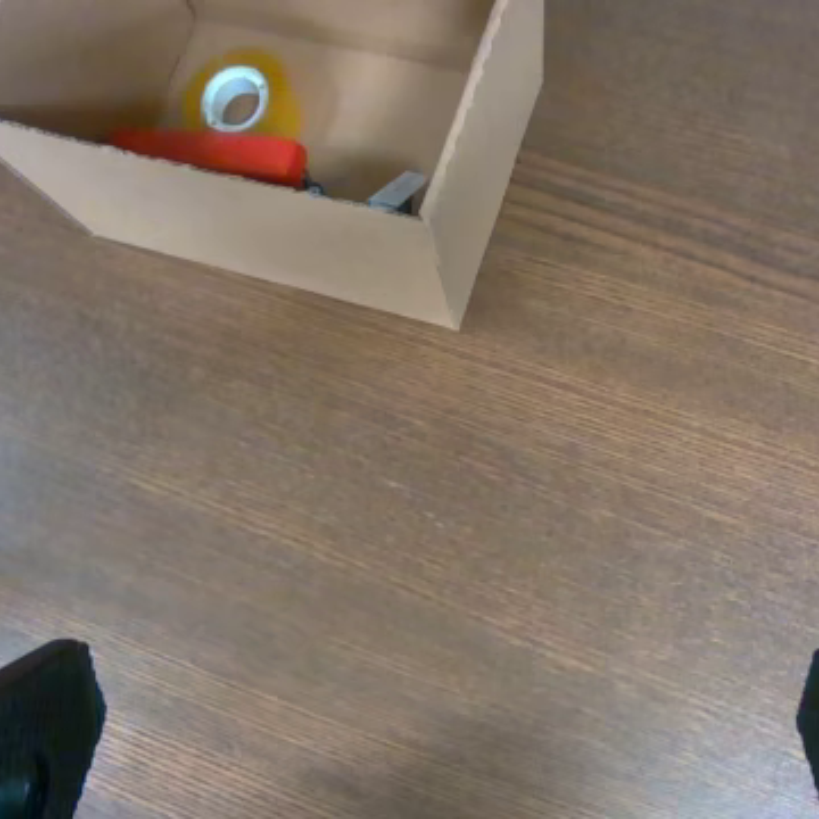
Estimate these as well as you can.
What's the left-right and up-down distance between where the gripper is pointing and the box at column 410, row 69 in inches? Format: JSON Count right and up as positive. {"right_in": -0.9, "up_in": 2.8}
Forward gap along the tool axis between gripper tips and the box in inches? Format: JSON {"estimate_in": 13.0}
